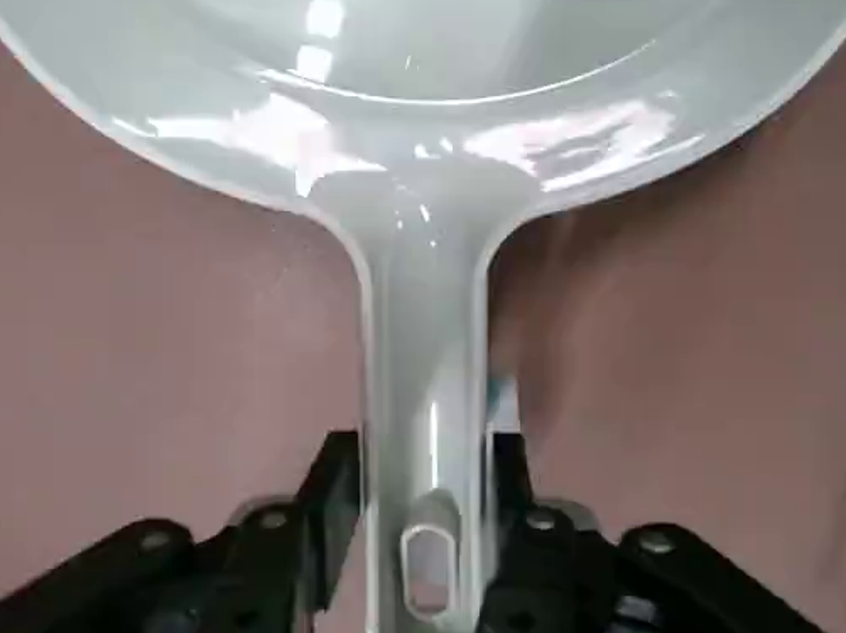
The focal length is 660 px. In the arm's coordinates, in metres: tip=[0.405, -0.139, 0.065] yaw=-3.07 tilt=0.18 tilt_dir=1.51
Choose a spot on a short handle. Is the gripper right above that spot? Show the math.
Short handle: at (426, 397)
Where the gripper would land: (427, 466)
Error right in the image ≈ 0.001 m
Error up in the image ≈ 0.023 m
Image right, in the arm's axes = (cos(yaw), sin(yaw)) = (cos(-3.07), sin(-3.07)) = (-0.997, -0.072)
Image up, in the arm's axes = (-sin(yaw), cos(yaw)) = (0.072, -0.997)
Move = error right × image right + error up × image up = 0.001 × (-0.997, -0.072) + 0.023 × (0.072, -0.997) = (0.001, -0.023) m
Target = tip + move = (0.405, -0.139) + (0.001, -0.023) = (0.406, -0.162) m
Distance to move = √(0.001² + (-0.023)²) = 0.023 m
Lined up (within 0.02 m)? 0.023 ≥ 0.02, so no
